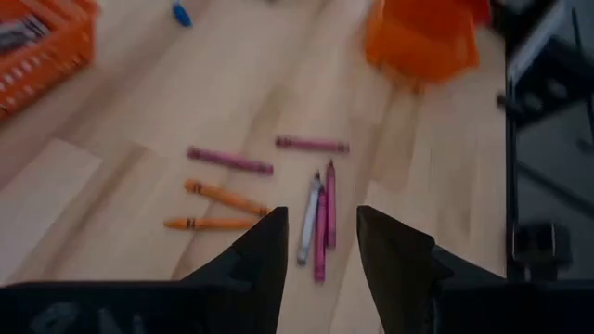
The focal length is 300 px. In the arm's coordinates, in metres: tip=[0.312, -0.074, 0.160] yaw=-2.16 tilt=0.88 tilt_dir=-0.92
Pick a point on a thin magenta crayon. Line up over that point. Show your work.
Thin magenta crayon: at (320, 224)
Where the gripper would land: (238, 278)
Gap right in the picture ≈ 0.072 m
Gap up in the picture ≈ 0.051 m
Picture right, in the arm's axes = (cos(yaw), sin(yaw)) = (cos(-2.16), sin(-2.16)) = (-0.556, -0.831)
Picture up, in the arm's axes = (-sin(yaw), cos(yaw)) = (0.831, -0.556)
Move = gap right × picture right + gap up × picture up = 0.072 × (-0.556, -0.831) + 0.051 × (0.831, -0.556) = (0.002, -0.088) m
Target = tip + move = (0.312, -0.074) + (0.002, -0.088) = (0.314, -0.162) m
Distance to move = √(0.002² + (-0.088)²) = 0.088 m
Lined up before the move (within 0.02 m)? 0.088 ≥ 0.02, so no
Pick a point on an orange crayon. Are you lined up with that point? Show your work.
Orange crayon: at (229, 199)
Where the gripper would land: (238, 278)
Gap right in the picture ≈ -0.015 m
Gap up in the picture ≈ 0.064 m
Picture right, in the arm's axes = (cos(yaw), sin(yaw)) = (cos(-2.16), sin(-2.16)) = (-0.556, -0.831)
Picture up, in the arm's axes = (-sin(yaw), cos(yaw)) = (0.831, -0.556)
Move = gap right × picture right + gap up × picture up = -0.015 × (-0.556, -0.831) + 0.064 × (0.831, -0.556) = (0.062, -0.023) m
Target = tip + move = (0.312, -0.074) + (0.062, -0.023) = (0.374, -0.097) m
Distance to move = √(0.062² + (-0.023)²) = 0.066 m
Lined up (within 0.02 m)? 0.066 ≥ 0.02, so no
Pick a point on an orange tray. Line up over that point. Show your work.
Orange tray: at (35, 66)
Where the gripper would land: (238, 278)
Gap right in the picture ≈ -0.170 m
Gap up in the picture ≈ 0.136 m
Picture right, in the arm's axes = (cos(yaw), sin(yaw)) = (cos(-2.16), sin(-2.16)) = (-0.556, -0.831)
Picture up, in the arm's axes = (-sin(yaw), cos(yaw)) = (0.831, -0.556)
Move = gap right × picture right + gap up × picture up = -0.170 × (-0.556, -0.831) + 0.136 × (0.831, -0.556) = (0.208, 0.066) m
Target = tip + move = (0.312, -0.074) + (0.208, 0.066) = (0.520, -0.008) m
Distance to move = √(0.208² + 0.066²) = 0.218 m
Lined up before the move (within 0.02 m)? 0.218 ≥ 0.02, so no
